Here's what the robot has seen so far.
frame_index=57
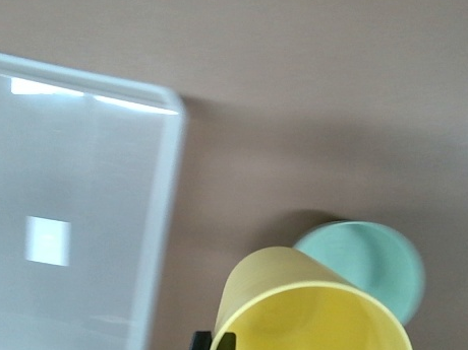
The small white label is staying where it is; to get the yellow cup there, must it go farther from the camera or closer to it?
farther
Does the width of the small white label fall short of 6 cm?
Yes
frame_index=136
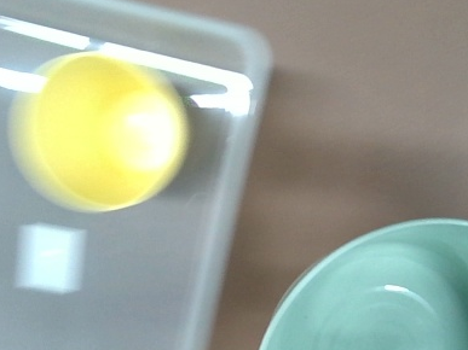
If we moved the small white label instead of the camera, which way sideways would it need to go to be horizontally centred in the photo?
right
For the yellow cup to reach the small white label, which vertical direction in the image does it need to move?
down
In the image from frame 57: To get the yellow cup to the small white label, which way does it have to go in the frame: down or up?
up
